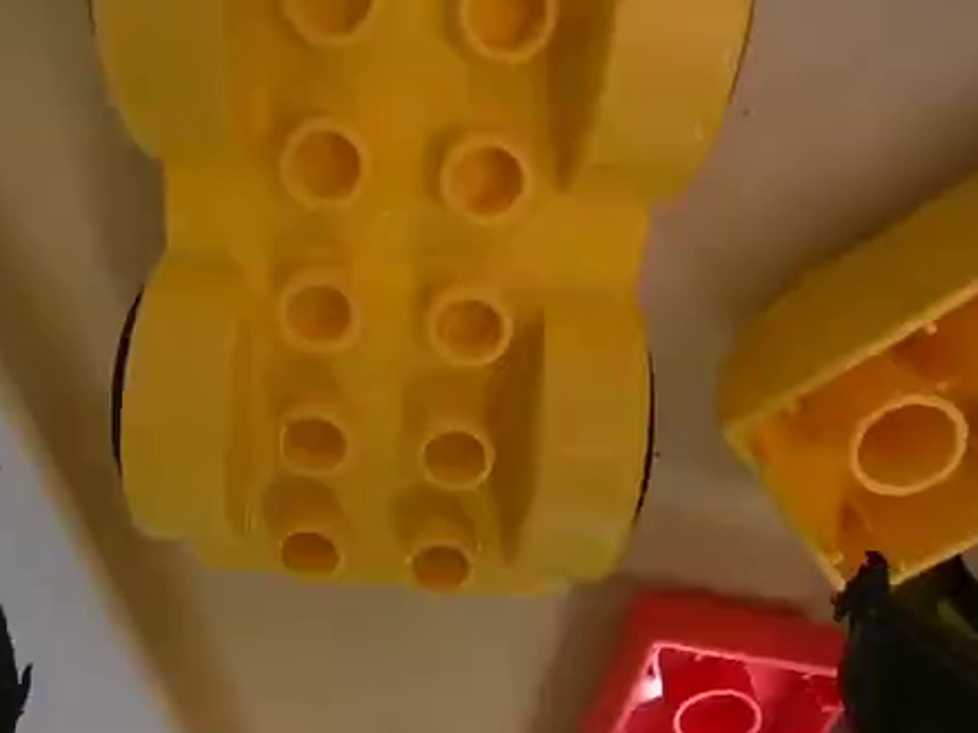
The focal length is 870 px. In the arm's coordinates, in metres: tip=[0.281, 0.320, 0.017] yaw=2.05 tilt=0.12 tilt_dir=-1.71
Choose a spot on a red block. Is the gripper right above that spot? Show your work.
Red block: pixel (714, 709)
Spot straight below the gripper: (440, 569)
Gap right in the image ≈ 0.040 m
Gap up in the image ≈ -0.036 m
Image right, in the arm's axes = (cos(yaw), sin(yaw)) = (cos(2.05), sin(2.05)) = (-0.461, 0.887)
Image up, in the arm's axes = (-sin(yaw), cos(yaw)) = (-0.887, -0.461)
Move = gap right * image right + gap up * image up = 0.040 * (-0.461, 0.887) + (-0.036) * (-0.887, -0.461) = (0.013, 0.052) m
Goal = tip + move = (0.281, 0.320) + (0.013, 0.052) = (0.294, 0.372) m
Distance to move = sqrt(0.013^2 + 0.052^2) = 0.054 m
Lined up (within 0.02 m)? 0.054 >= 0.02, so no
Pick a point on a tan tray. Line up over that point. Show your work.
Tan tray: pixel (378, 720)
Spot straight below the gripper: (440, 569)
Gap right in the image ≈ -0.014 m
Gap up in the image ≈ -0.056 m
Image right, in the arm's axes = (cos(yaw), sin(yaw)) = (cos(2.05), sin(2.05)) = (-0.461, 0.887)
Image up, in the arm's axes = (-sin(yaw), cos(yaw)) = (-0.887, -0.461)
Move = gap right * image right + gap up * image up = -0.014 * (-0.461, 0.887) + (-0.056) * (-0.887, -0.461) = (0.056, 0.013) m
Goal = tip + move = (0.281, 0.320) + (0.056, 0.013) = (0.337, 0.333) m
Distance to move = sqrt(0.056^2 + 0.013^2) = 0.057 m
Already lined up (within 0.02 m)? 0.057 >= 0.02, so no
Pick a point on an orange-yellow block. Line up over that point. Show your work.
Orange-yellow block: pixel (923, 396)
Spot straight below the gripper: (440, 569)
Gap right in the image ≈ 0.053 m
Gap up in the image ≈ 0.024 m
Image right, in the arm's axes = (cos(yaw), sin(yaw)) = (cos(2.05), sin(2.05)) = (-0.461, 0.887)
Image up, in the arm's axes = (-sin(yaw), cos(yaw)) = (-0.887, -0.461)
Move = gap right * image right + gap up * image up = 0.053 * (-0.461, 0.887) + 0.024 * (-0.887, -0.461) = (-0.046, 0.036) m
Goal = tip + move = (0.281, 0.320) + (-0.046, 0.036) = (0.235, 0.356) m
Distance to move = sqrt((-0.046)^2 + 0.036^2) = 0.058 m
Already lined up (within 0.02 m)? 0.058 >= 0.02, so no
